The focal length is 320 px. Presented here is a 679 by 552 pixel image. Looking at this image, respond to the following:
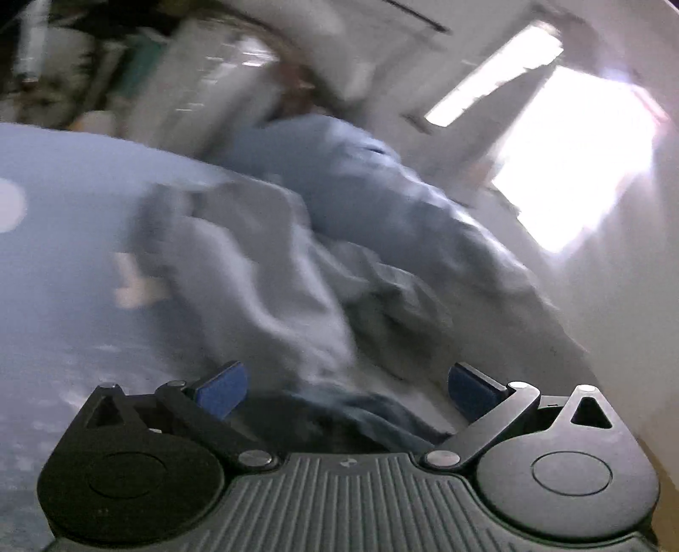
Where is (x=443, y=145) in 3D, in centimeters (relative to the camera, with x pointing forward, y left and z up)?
(108.0, -35.2, 56.3)

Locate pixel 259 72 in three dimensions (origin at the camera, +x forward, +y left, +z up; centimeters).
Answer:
(71.8, 25.8, 62.9)

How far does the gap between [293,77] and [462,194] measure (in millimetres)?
727

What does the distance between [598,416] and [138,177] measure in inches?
19.08

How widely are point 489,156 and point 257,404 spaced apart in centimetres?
118.1

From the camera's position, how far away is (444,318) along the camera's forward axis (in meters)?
0.451

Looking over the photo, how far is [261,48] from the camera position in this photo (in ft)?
2.125

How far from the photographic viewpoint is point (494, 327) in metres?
0.572

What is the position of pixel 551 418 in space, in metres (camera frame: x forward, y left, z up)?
(0.081, -0.064, -0.039)

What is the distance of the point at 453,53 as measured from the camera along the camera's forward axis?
3.546 feet

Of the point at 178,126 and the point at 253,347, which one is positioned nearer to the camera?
the point at 253,347

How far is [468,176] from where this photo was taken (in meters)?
1.082

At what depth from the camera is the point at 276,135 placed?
2.194ft

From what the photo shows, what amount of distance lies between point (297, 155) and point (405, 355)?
0.469 metres

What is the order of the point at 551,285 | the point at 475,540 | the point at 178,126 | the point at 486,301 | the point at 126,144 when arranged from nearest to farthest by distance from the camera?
the point at 475,540, the point at 126,144, the point at 486,301, the point at 178,126, the point at 551,285

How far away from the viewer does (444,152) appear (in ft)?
3.556

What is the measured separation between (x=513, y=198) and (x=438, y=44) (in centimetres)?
79.9

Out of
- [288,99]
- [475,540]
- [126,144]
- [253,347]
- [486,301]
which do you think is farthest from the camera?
[288,99]

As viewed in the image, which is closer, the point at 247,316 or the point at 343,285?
the point at 247,316

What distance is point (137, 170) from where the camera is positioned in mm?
342

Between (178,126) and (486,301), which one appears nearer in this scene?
(486,301)

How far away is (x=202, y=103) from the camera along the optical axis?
2.215 ft

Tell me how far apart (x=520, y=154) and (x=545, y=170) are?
0.132 meters
